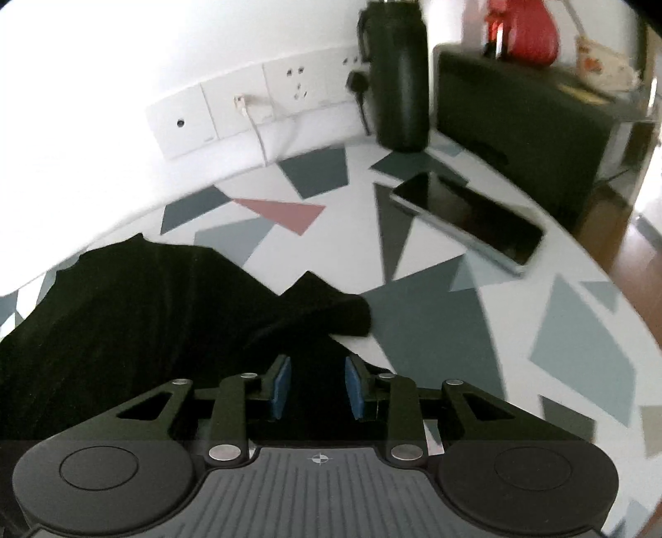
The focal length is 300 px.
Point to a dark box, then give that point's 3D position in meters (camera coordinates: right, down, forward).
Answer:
[516, 124], at (0.257, -0.209, 0.290)

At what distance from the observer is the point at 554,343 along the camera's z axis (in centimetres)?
19.6

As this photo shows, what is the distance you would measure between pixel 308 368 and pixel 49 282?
46.7cm

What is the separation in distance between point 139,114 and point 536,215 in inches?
20.42

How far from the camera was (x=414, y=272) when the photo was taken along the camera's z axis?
0.875 feet

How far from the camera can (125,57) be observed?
252 millimetres

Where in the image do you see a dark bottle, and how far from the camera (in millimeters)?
[401,83], 324 millimeters

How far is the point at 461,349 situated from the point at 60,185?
1.791 feet

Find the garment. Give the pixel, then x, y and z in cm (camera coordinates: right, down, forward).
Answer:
(124, 315), at (-20.2, 2.8, 28.2)

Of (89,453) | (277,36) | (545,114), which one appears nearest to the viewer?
(89,453)

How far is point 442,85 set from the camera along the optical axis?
0.378 m

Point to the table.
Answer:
(579, 331)

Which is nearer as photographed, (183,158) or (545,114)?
(545,114)

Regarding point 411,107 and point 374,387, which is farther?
point 411,107

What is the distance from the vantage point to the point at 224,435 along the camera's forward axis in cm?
6.2

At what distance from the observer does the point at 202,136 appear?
1.234ft

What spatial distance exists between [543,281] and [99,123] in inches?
21.94

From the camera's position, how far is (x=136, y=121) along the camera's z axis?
0.323m

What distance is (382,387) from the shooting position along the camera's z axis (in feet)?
0.308

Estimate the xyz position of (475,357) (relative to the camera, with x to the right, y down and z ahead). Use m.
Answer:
(0.121, 0.052, 0.208)

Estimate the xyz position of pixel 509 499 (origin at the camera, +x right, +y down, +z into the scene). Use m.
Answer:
(0.034, 0.037, 0.037)
